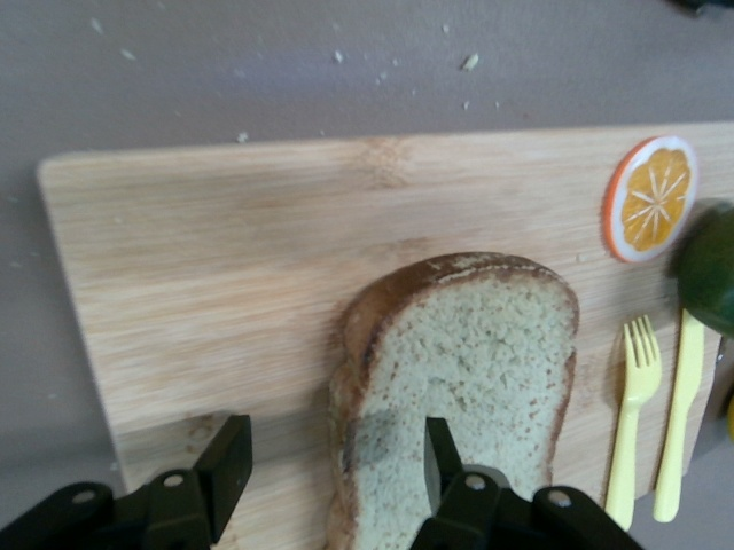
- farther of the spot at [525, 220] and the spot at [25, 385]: the spot at [525, 220]
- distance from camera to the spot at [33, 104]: 12.0 cm
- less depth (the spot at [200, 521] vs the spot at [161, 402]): the spot at [200, 521]
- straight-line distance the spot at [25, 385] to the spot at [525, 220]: 18.8 cm
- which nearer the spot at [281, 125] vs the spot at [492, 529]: the spot at [492, 529]
